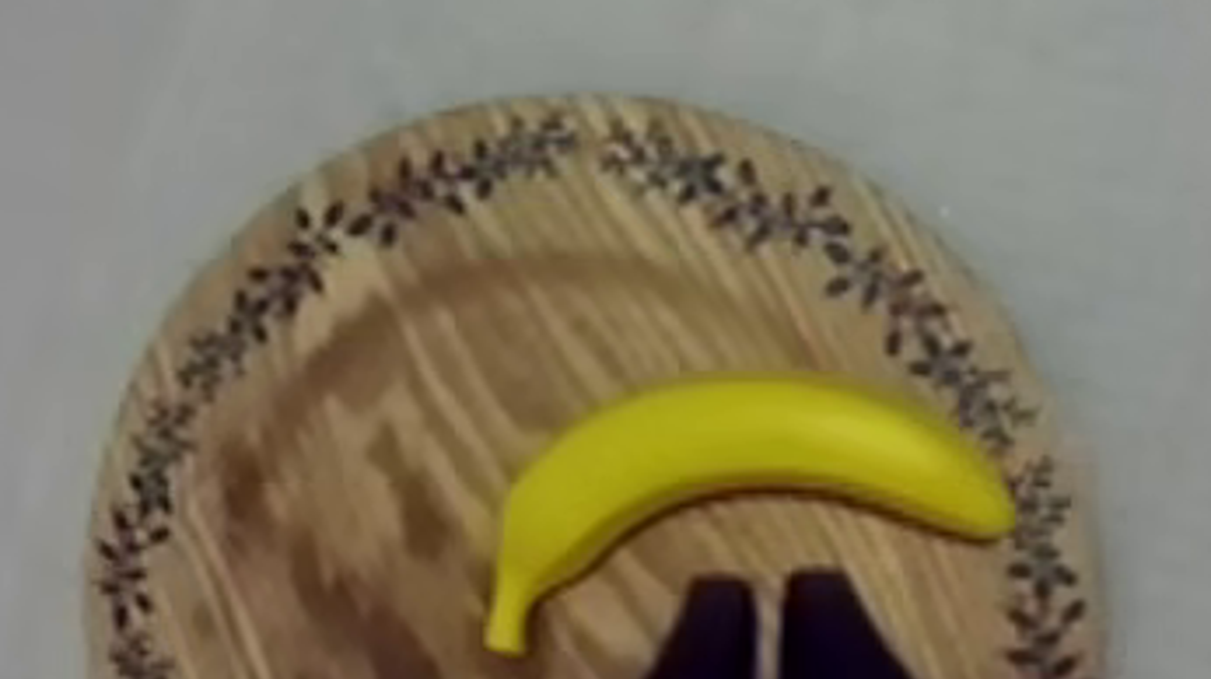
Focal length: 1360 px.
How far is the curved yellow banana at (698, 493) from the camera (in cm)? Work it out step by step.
Real size ≈ 13.7 cm
Edges: (502, 541), (958, 430)
Size in the image = √((958 - 502)² + (541 - 430)²) = 469 px
Depth = focal length × real size / size in the image = 1360 × 13.7 / 469 = 39.7 cm
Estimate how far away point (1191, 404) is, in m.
0.39
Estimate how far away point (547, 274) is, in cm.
42.5
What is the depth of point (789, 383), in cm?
39.4
